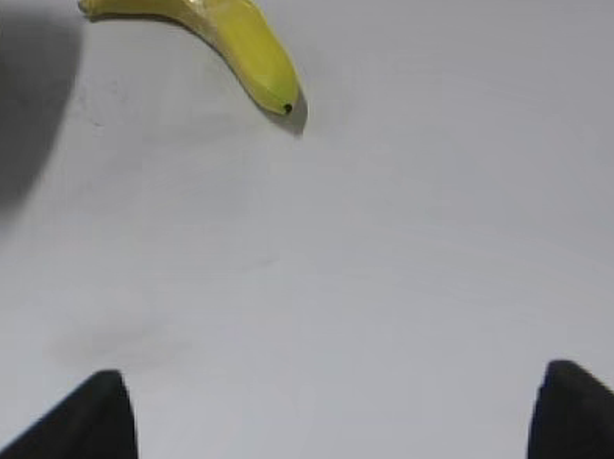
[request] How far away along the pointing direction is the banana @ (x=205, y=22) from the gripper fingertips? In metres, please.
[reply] About 0.400m.
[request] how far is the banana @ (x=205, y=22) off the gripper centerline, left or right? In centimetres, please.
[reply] Left by 7.4cm.
